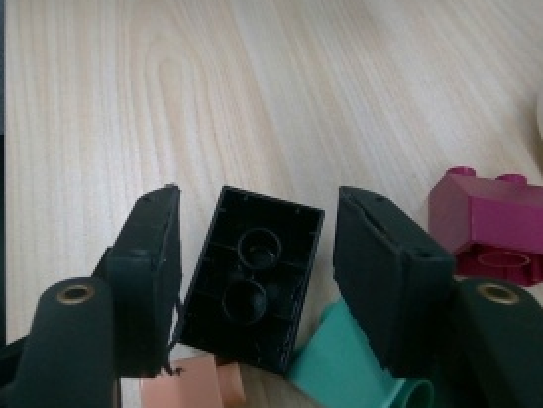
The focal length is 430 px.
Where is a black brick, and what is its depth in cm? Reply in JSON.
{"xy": [254, 276], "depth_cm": 12.3}
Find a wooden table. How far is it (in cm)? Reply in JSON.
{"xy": [278, 62], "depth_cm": 18.1}
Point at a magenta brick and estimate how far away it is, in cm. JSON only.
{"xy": [510, 228], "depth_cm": 11.2}
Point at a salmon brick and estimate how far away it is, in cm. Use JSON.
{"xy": [187, 395], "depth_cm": 10.2}
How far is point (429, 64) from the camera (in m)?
0.175
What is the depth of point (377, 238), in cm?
7.9
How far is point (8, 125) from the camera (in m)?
0.177
